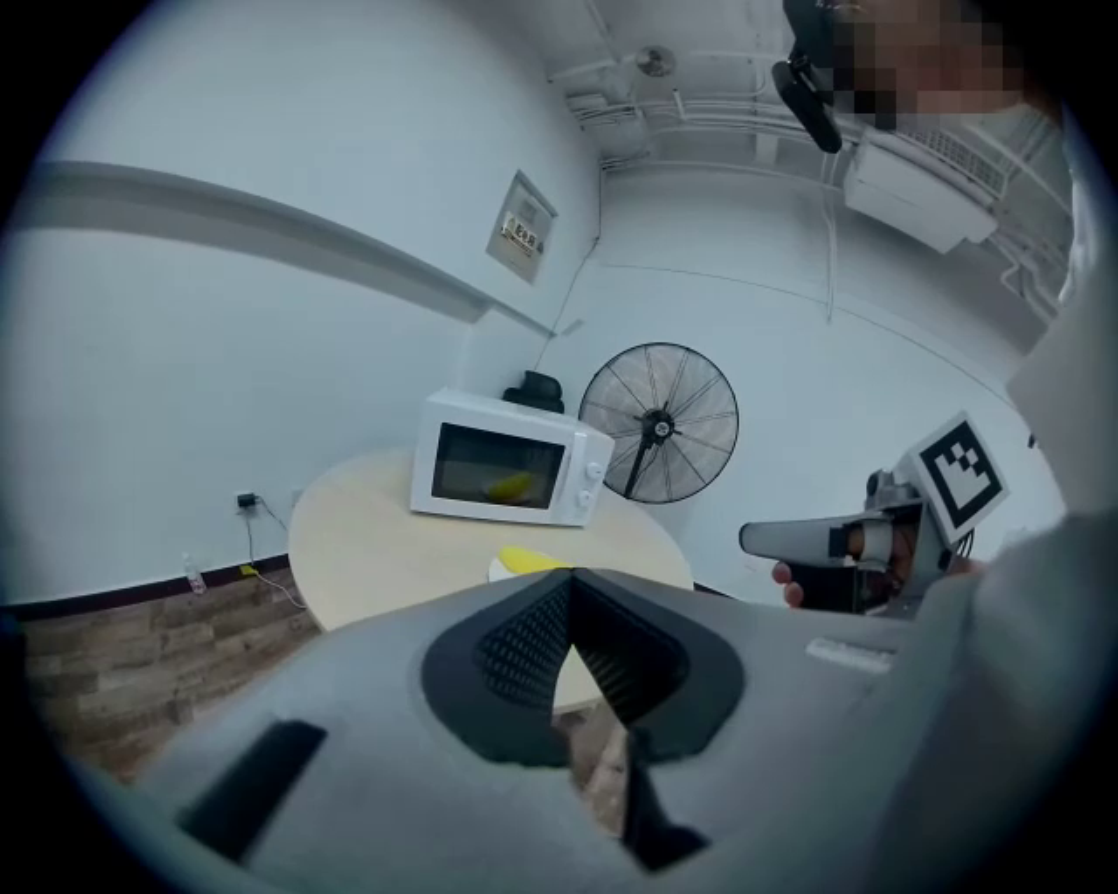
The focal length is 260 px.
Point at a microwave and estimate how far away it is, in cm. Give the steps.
Location: (495, 461)
Edge pixels: (416, 447), (603, 481)
Size in the image = √((603 − 416)² + (481 − 447)²) = 190 px
Actual size ≈ 42.8 cm
Depth = focal length × actual size / size in the image = 260 × 42.8 / 190 = 58.6 cm
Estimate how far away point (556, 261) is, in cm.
162.2
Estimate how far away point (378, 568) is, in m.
0.346
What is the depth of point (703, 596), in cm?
7.8
